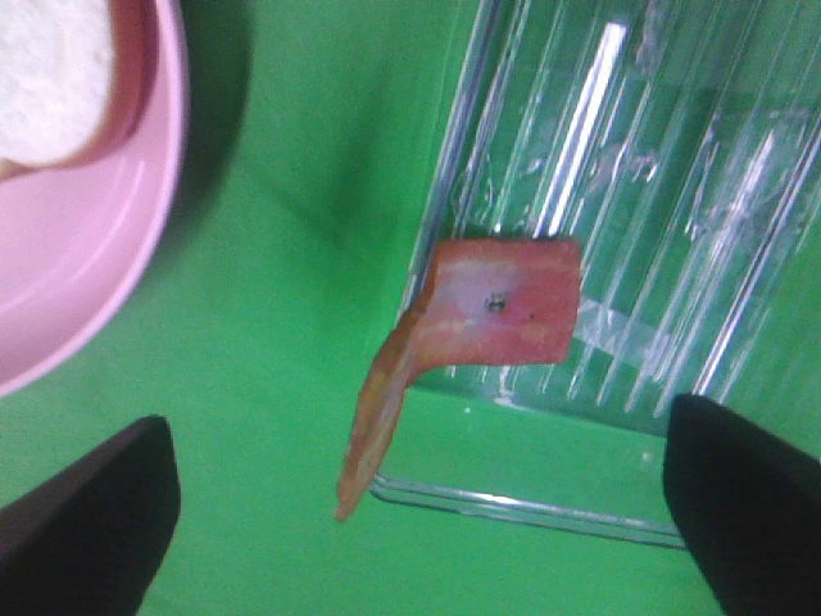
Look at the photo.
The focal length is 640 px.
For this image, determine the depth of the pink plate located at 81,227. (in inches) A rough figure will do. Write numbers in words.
Seven inches.
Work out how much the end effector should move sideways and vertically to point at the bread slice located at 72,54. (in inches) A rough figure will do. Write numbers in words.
Three inches to the left, then three inches up.
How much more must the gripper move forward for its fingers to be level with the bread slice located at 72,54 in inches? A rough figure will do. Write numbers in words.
Three inches.
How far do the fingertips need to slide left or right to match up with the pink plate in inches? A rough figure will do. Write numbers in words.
Four inches to the left.
